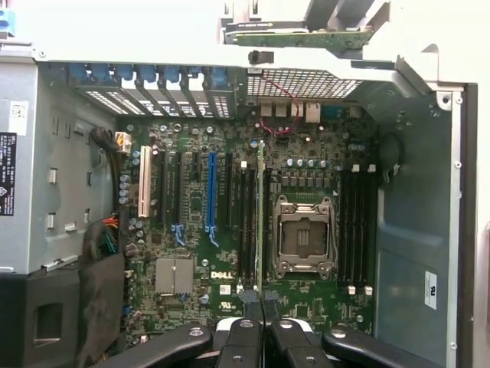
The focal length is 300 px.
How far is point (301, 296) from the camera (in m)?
0.374
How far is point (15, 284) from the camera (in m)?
0.226
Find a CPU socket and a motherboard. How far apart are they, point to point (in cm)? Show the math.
CPU socket: pixel (303, 234), depth ≈ 37.3 cm
Motherboard: pixel (240, 207), depth ≈ 37.3 cm
Offset across the image ≈ 8.4 cm
Depth offset = 37.3 - 37.3 = 0.0 cm
Total distance = √(offset across the image² + depth offset²) = √(8.4² + 0.0²) = 8.4 cm
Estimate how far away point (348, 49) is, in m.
0.353
